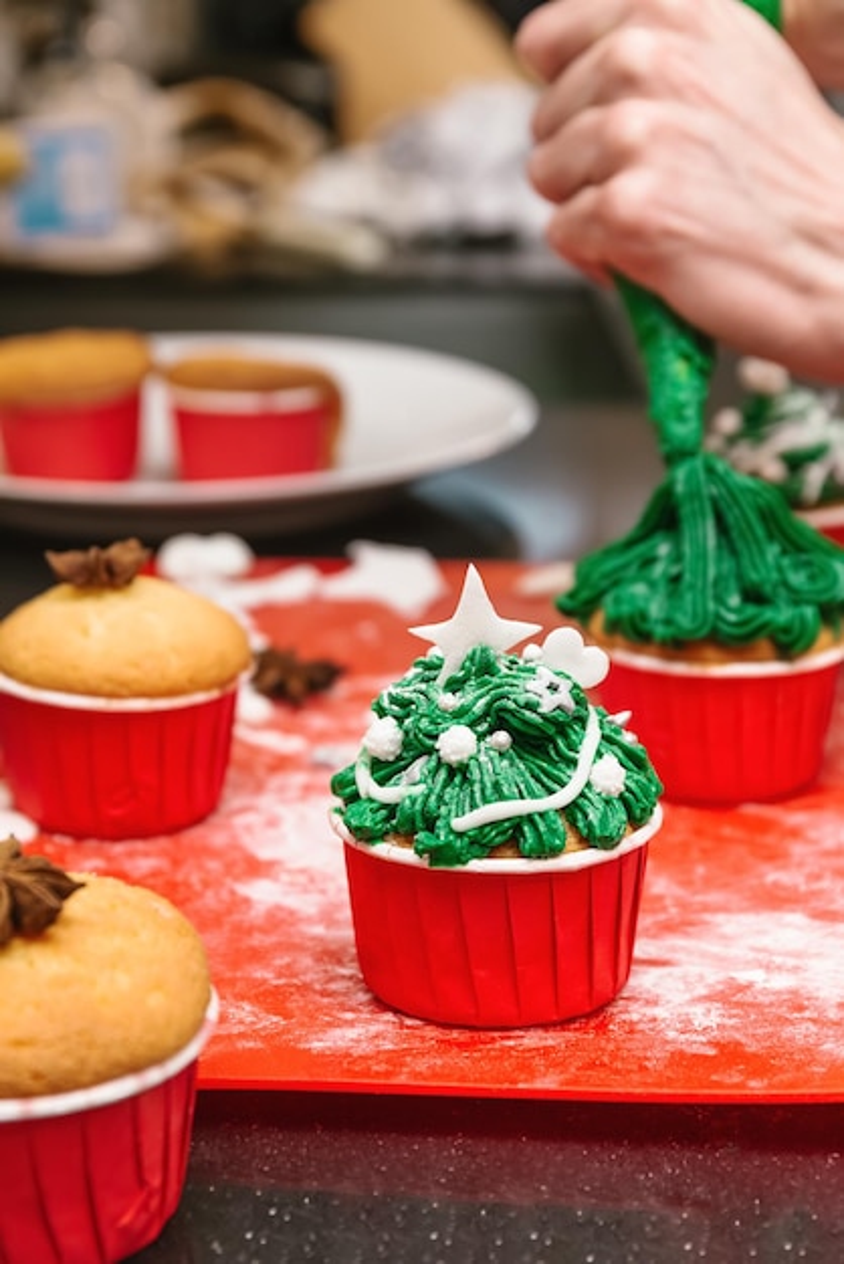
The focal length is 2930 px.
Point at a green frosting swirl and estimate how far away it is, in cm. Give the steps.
Pixel: (493, 764)
Edges: (340, 772), (651, 768)
Apparent span = √((651 - 340)² + (772 - 768)²) = 311 px
True span ≈ 6.7 cm
Depth = focal length · true span / apparent span = 2930 · 6.7 / 311 = 63.1 cm
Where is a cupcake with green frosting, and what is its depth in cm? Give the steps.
Pixel: (497, 826)
Edges: (473, 568), (493, 1024)
Apparent span = √((493 - 473)² + (1024 - 568)²) = 456 px
True span ≈ 9.8 cm
Depth = focal length · true span / apparent span = 2930 · 9.8 / 456 = 63.0 cm
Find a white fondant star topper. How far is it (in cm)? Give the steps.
Pixel: (473, 626)
Edges: (423, 639), (540, 624)
Apparent span = √((540 - 423)² + (639 - 624)²) = 118 px
True span ≈ 2.6 cm
Depth = focal length · true span / apparent span = 2930 · 2.6 / 118 = 64.6 cm
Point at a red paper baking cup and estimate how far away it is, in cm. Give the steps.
Pixel: (495, 929)
Edges: (358, 933), (633, 929)
Apparent span = √((633 - 358)² + (933 - 929)²) = 275 px
True span ≈ 5.9 cm
Depth = focal length · true span / apparent span = 2930 · 5.9 / 275 = 62.9 cm
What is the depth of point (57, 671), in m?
0.720
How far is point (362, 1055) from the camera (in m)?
0.614
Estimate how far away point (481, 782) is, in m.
0.622
